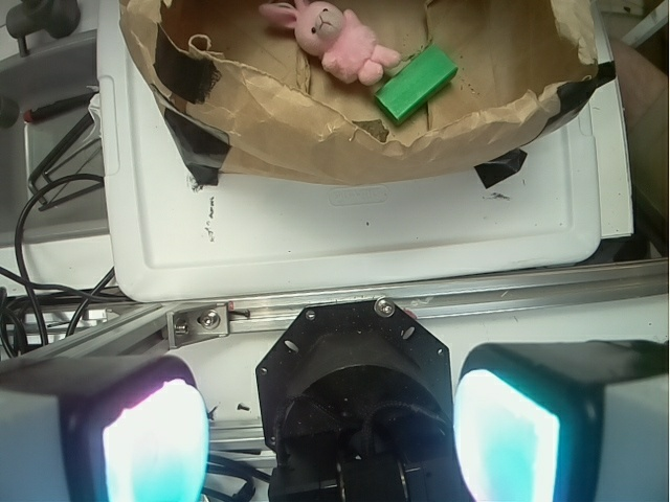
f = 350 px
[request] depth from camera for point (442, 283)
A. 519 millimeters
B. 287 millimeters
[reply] B
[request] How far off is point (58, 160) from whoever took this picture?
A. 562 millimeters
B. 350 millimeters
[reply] B
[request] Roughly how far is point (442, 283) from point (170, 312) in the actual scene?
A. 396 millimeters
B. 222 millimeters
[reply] B
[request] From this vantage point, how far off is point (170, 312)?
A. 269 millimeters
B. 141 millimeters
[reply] A
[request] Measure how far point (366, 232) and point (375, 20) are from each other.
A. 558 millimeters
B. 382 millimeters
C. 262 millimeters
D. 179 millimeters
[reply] D
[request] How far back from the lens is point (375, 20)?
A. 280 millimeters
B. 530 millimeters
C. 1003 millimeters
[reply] A
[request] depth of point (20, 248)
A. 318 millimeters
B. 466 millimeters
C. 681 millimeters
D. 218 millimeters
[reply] A
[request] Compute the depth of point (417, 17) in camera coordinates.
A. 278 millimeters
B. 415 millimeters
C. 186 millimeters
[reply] A
